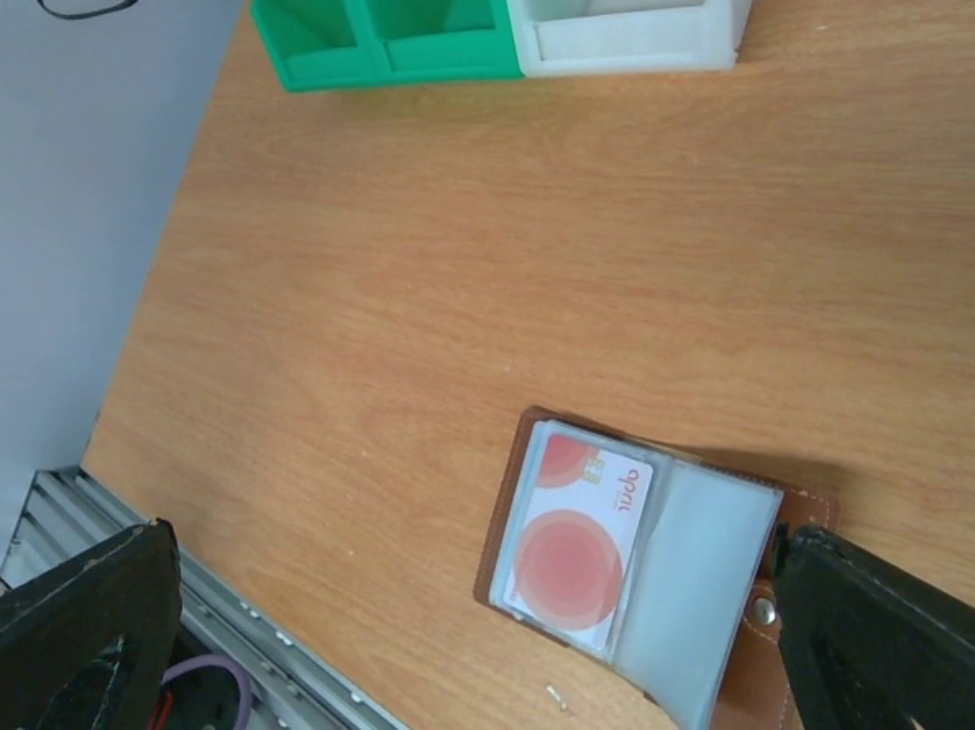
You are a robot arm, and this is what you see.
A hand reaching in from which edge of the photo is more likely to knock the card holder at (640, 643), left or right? Right
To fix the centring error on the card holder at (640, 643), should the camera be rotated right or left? Right
